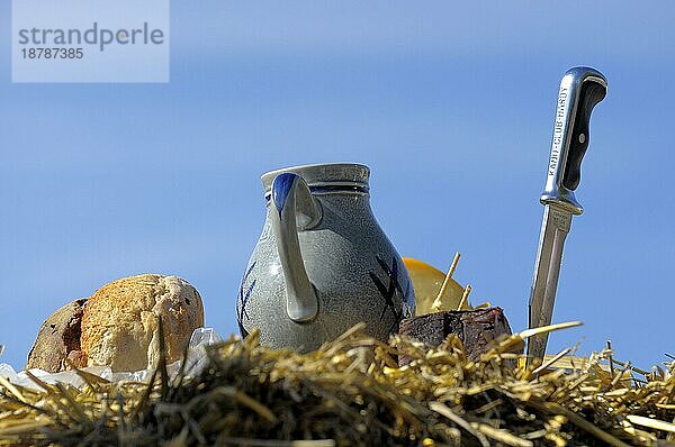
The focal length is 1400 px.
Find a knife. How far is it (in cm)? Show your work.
Pixel: (561, 192)
Edge pixels: (530, 361), (584, 66)
Size in the image = sqrt((584 - 530)^2 + (361 - 66)^2) = 300 px
True size ≈ 25.1 cm
Depth = focal length * true size / size in the image = 1400 * 25.1 / 300 = 117.1 cm
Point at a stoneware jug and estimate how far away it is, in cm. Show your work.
Pixel: (322, 261)
Edge pixels: (315, 348), (324, 164)
Size in the image = sqrt((324 - 315)^2 + (348 - 164)^2) = 184 px
True size ≈ 15.9 cm
Depth = focal length * true size / size in the image = 1400 * 15.9 / 184 = 121.0 cm
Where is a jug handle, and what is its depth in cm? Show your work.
Pixel: (289, 244)
Edge pixels: (289, 173), (300, 321)
Size in the image = sqrt((300 - 289)^2 + (321 - 173)^2) = 148 px
True size ≈ 12.3 cm
Depth = focal length * true size / size in the image = 1400 * 12.3 / 148 = 116.4 cm
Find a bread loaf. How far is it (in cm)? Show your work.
Pixel: (122, 326)
Edge pixels: (29, 355), (200, 301)
Size in the image = sqrt((200 - 29)^2 + (355 - 301)^2) = 179 px
True size ≈ 18.6 cm
Depth = focal length * true size / size in the image = 1400 * 18.6 / 179 = 145.5 cm
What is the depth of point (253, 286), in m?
1.23
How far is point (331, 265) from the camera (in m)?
1.20
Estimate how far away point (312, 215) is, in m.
1.23
